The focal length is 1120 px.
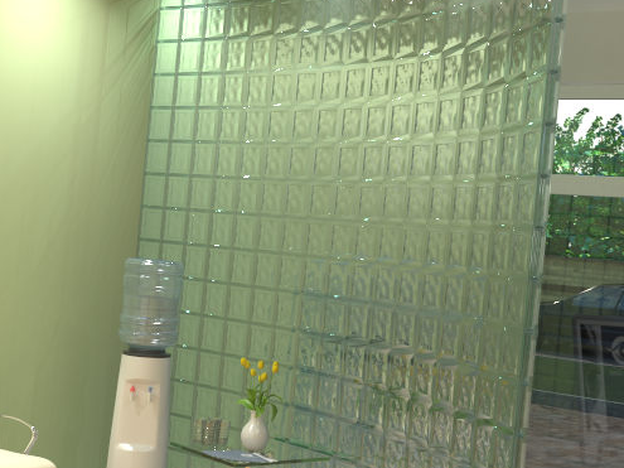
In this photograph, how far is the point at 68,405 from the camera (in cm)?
655

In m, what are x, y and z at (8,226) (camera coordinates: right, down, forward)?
(-1.62, -0.04, 6.15)

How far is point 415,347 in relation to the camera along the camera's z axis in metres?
5.14

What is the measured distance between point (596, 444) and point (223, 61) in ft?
12.3

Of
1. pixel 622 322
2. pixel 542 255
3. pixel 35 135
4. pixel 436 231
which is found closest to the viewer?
pixel 542 255

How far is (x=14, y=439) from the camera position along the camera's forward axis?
6.27 meters

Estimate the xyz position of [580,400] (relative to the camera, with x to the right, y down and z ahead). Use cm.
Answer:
(192, 119, 787)

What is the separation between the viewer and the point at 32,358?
6.33 m

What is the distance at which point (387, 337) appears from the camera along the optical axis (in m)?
5.35

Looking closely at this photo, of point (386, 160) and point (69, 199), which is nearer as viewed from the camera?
point (386, 160)

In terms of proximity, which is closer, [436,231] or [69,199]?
[436,231]

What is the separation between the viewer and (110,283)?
6745 mm

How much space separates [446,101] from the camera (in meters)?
5.09

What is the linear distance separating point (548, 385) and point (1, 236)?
403 centimetres

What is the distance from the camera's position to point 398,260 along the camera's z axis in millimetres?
5318

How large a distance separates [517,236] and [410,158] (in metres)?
1.06

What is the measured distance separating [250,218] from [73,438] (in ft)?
5.49

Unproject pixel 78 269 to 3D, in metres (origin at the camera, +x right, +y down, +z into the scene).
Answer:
(-1.33, 0.21, 6.55)

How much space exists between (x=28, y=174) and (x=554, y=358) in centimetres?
394

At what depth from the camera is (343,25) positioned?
5840mm

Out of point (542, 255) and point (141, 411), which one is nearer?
point (542, 255)

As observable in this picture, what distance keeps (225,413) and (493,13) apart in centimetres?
279

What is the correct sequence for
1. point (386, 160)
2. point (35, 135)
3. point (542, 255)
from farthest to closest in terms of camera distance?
point (35, 135), point (386, 160), point (542, 255)
